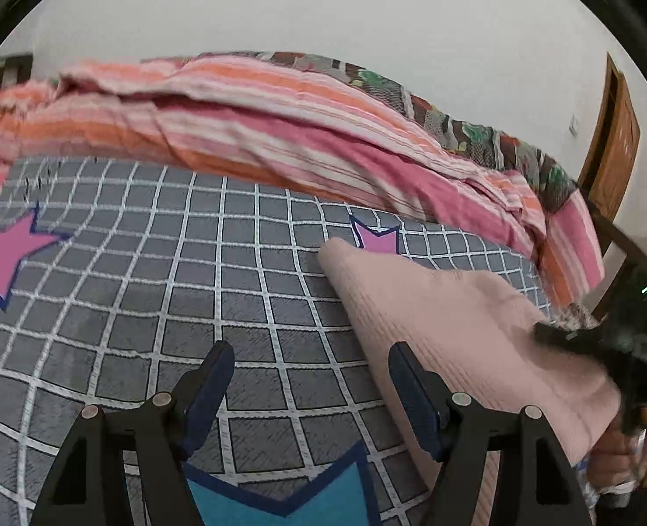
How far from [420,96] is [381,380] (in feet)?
2.052

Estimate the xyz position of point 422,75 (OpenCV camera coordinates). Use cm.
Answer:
(23.9, -44.9, 49.6)

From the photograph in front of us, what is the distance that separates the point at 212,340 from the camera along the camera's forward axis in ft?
0.561

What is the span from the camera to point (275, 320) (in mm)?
211

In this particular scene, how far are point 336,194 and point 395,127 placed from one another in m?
0.155

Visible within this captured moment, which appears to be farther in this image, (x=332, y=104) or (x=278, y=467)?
(x=332, y=104)

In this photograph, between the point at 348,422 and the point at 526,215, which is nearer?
the point at 348,422

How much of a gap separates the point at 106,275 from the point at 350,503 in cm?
24.6

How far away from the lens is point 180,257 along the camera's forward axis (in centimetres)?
23.6

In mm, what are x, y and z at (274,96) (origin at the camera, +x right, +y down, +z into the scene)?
(-66, -232, 318)

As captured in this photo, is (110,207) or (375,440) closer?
(375,440)

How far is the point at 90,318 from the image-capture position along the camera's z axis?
0.447ft

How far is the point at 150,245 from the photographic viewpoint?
0.766ft

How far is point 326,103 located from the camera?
345mm

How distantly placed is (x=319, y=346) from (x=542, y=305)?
49.5 centimetres

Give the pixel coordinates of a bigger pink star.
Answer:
(1, 257)

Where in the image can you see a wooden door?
[618, 143]

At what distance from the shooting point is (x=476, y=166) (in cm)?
53.1

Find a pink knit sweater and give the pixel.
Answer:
(448, 318)

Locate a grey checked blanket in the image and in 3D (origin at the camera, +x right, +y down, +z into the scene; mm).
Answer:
[150,305], at (-131, 31, 173)

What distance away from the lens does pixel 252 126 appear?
0.327m

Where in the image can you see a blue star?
[303,502]
